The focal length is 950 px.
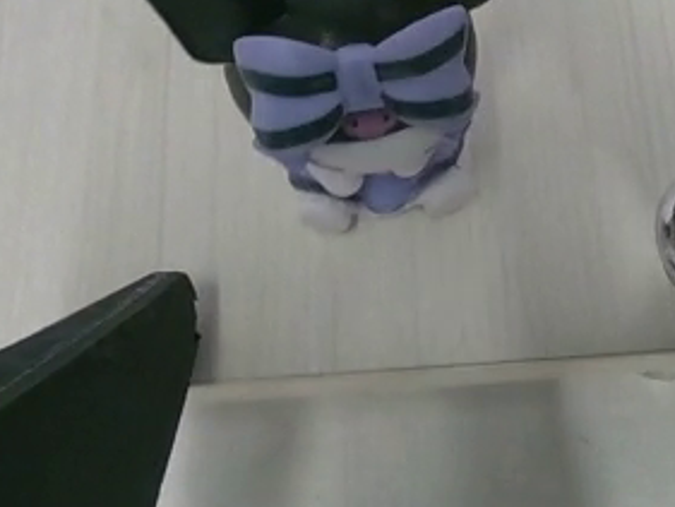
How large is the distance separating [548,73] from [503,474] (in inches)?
3.63

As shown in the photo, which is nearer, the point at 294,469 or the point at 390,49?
the point at 390,49

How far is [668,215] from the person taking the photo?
0.514 feet

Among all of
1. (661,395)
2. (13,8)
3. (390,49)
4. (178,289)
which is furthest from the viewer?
(661,395)

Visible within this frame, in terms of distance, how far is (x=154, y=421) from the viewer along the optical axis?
5.52 inches

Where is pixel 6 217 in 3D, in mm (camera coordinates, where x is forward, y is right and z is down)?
(171, -56, -6)

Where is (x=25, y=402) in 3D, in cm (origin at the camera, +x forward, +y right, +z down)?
(10.2, -3.1, 1.5)

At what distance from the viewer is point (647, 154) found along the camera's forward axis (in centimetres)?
16.3

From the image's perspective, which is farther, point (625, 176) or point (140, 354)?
point (625, 176)

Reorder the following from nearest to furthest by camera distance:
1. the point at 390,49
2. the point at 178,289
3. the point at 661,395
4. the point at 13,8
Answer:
the point at 390,49, the point at 178,289, the point at 13,8, the point at 661,395

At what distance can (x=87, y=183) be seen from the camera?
0.17 m

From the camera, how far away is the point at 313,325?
0.16 m

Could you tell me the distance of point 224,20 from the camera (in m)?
0.12

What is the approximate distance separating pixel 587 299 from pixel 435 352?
27 millimetres

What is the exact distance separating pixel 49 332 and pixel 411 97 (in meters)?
0.05

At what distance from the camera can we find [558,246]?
159 millimetres

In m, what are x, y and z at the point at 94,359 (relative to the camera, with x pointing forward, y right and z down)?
(0.119, -0.029, 0.012)

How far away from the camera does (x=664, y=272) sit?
15.6 cm

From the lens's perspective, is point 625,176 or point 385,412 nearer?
point 625,176

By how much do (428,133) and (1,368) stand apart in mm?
61

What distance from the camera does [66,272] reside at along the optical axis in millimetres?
166

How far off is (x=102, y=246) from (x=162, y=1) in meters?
0.06
